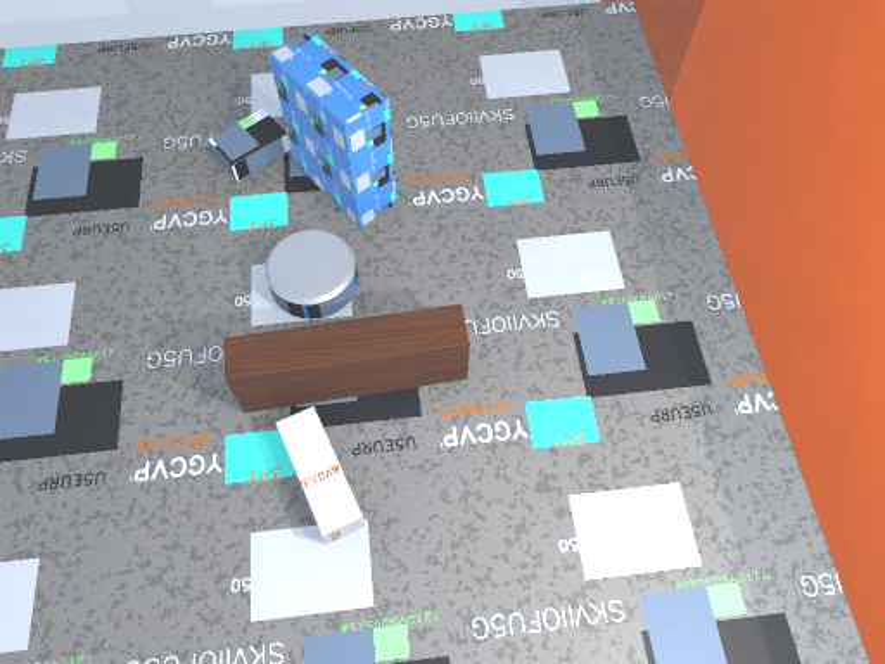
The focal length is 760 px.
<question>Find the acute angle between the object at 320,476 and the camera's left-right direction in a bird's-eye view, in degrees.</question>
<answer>64</answer>
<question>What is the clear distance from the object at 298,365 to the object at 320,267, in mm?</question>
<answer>45</answer>
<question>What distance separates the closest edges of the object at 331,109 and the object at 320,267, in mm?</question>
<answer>35</answer>
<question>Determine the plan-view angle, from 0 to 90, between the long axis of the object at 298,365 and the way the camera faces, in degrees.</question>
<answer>80</answer>
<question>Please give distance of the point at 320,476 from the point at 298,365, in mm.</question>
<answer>92</answer>
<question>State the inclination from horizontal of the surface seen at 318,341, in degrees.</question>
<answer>0</answer>
